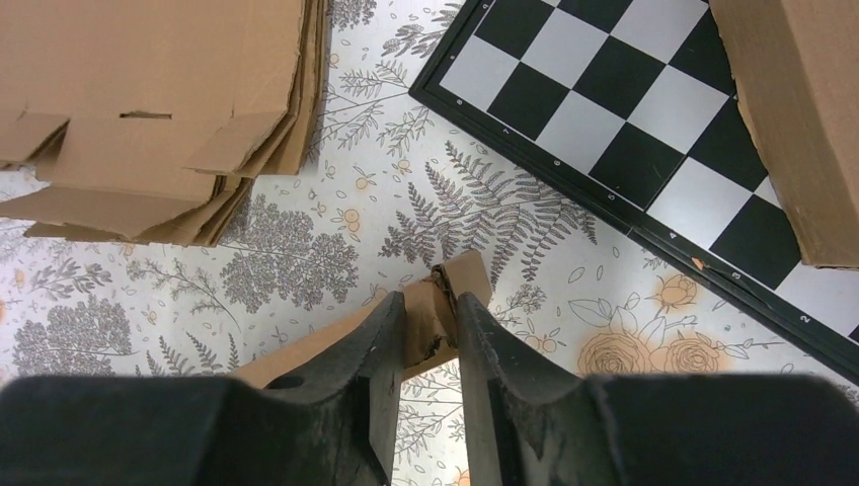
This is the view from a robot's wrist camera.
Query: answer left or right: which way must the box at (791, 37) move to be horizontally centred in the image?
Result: Left.
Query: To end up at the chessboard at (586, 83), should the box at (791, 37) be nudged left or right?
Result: Left.
